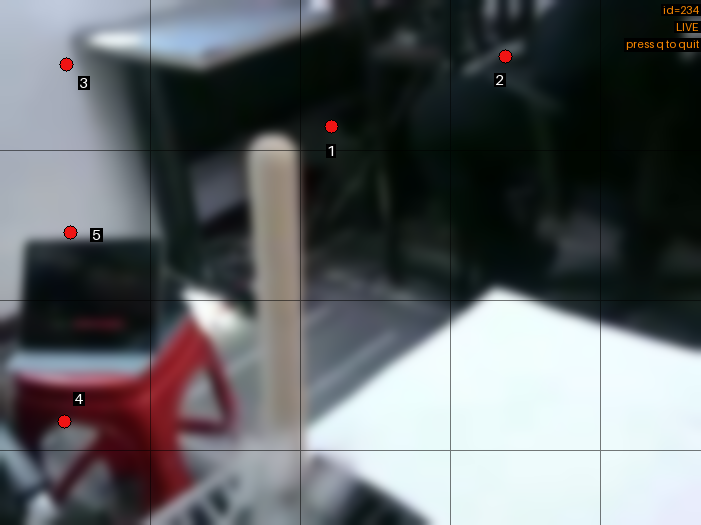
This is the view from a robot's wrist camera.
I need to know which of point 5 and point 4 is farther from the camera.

point 5

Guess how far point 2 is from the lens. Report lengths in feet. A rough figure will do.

7 ft

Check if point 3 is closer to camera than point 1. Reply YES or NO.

YES

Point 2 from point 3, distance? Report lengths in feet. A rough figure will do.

4 ft

